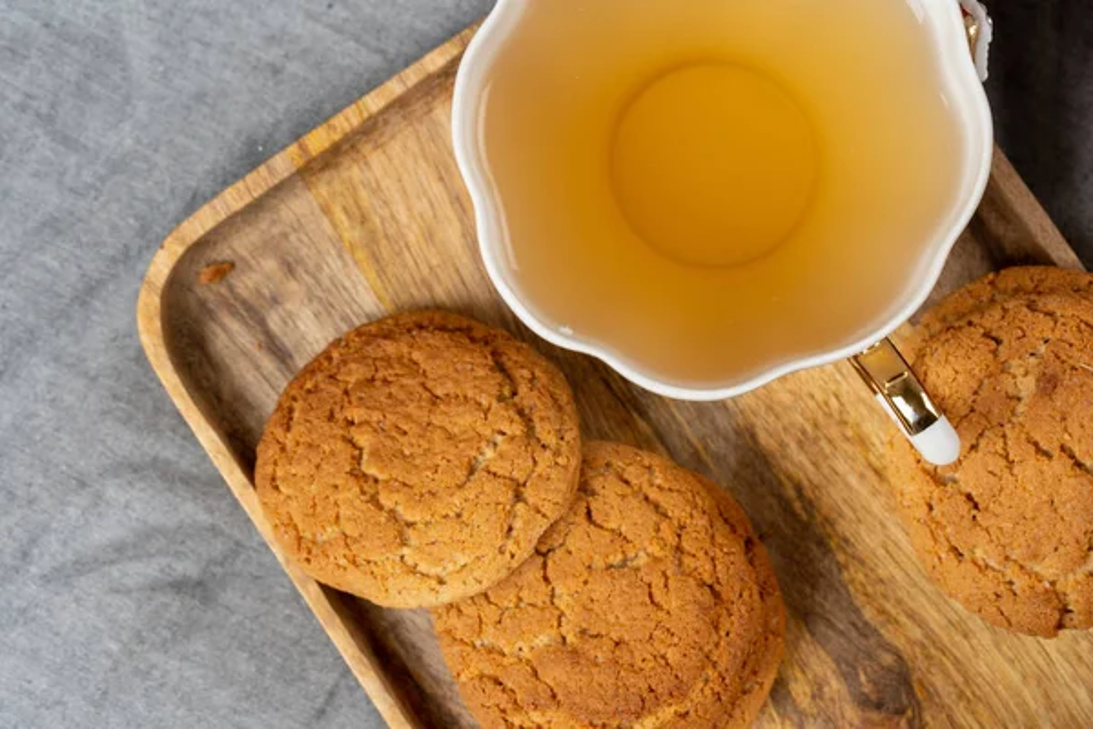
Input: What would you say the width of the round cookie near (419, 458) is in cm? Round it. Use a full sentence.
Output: The round cookie near (419, 458) has a width of 6 centimetres.
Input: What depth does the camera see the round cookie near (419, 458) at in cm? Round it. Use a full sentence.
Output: Seen from the camera, the round cookie near (419, 458) lies at a depth of 31 centimetres.
